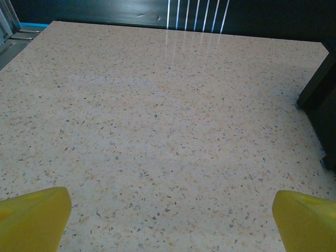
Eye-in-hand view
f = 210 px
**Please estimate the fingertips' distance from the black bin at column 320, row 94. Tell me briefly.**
Looks like 23.8 cm.

